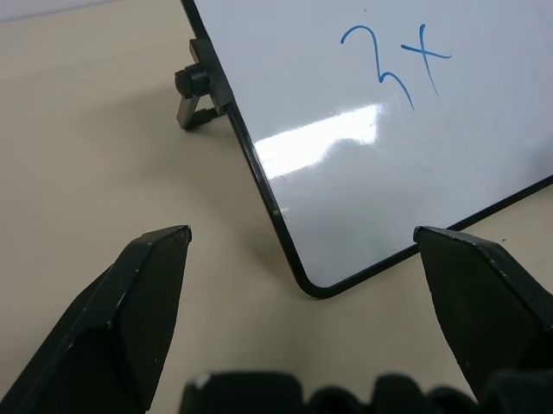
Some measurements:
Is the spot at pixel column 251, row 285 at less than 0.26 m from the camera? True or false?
True
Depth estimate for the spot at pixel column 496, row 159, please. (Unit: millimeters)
That's 185 mm.
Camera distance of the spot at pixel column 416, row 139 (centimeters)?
Close to 17.4 cm.
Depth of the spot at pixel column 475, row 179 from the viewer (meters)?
The depth is 0.180 m.
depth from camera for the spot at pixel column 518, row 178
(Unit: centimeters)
Somewhere near 18.7 cm.
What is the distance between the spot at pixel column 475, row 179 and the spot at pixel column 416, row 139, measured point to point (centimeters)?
Straight line: 4.1 cm.
